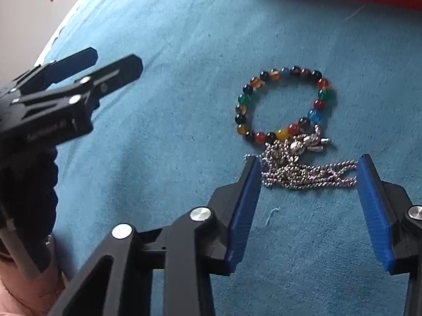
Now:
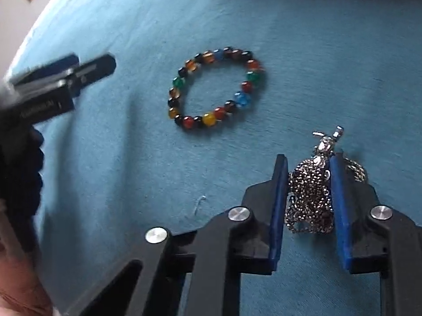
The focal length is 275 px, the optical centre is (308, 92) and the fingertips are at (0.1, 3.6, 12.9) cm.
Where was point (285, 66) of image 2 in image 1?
[350, 87]
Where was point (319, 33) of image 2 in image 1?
[379, 57]
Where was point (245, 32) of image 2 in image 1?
[308, 52]
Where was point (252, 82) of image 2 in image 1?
[323, 101]
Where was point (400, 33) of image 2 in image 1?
out of view
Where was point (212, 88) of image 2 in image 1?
[279, 106]
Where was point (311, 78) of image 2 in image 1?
[376, 100]
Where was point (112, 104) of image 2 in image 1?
[164, 115]
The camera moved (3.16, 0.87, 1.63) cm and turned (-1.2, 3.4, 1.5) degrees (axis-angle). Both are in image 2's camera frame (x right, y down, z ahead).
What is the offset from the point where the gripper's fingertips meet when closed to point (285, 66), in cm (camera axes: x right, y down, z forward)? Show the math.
In image 1: (350, 87)
Lens distortion: small
With the camera's turn undone = (350, 87) rotated by (1.2, -3.4, -1.5) degrees = (333, 80)
Parallax in x = 333 − 285 = 48 px
Pixels from centre = 333 − 308 = 25 px
Depth = (focal length × move right − pixels from centre × move ahead) ÷ parallax = (275 × 3.16 − 25 × 1.63) ÷ 48 = (869 − 40.75) ÷ 48 = 828.25 ÷ 48 = 17.3 cm
Right of the camera = (x − centre x) × depth ÷ focal length = (285 − 308) × 17.3 ÷ 275 = -1.4 cm
Down from the camera = (y − centre y) × depth ÷ focal length = (66 − 92) × 17.3 ÷ 275 = -1.6 cm
Offset = (right, down, depth) − fingertips = (-1.4, -1.6, 17.3) − (0.1, 3.6, 12.9) = (-1.5, -5.2, 4.4) cm
Between the fingers? no
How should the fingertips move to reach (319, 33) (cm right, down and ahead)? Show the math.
In image 1: (379, 57)
Lens distortion: small
With the camera's turn undone = (379, 57) rotated by (1.2, -3.4, -1.5) degrees = (361, 50)
Parallax in x = 361 − 319 = 42 px
Pixels from centre = 361 − 308 = 53 px
Depth = (focal length × move right − pixels from centre × move ahead) ÷ parallax = (275 × 3.16 − 53 × 1.63) ÷ 42 = (869 − 86.39) ÷ 42 = 782.61 ÷ 42 = 18.6 cm
Right of the camera = (x − centre x) × depth ÷ focal length = (319 − 308) × 18.6 ÷ 275 = 0.7 cm
Down from the camera = (y − centre y) × depth ÷ focal length = (33 − 92) × 18.6 ÷ 275 = -4.0 cm
Offset = (right, down, depth) − fingertips = (0.7, -4.0, 18.6) − (0.1, 3.6, 12.9) = (0.6, -7.6, 5.7) cm
Between the fingers? no
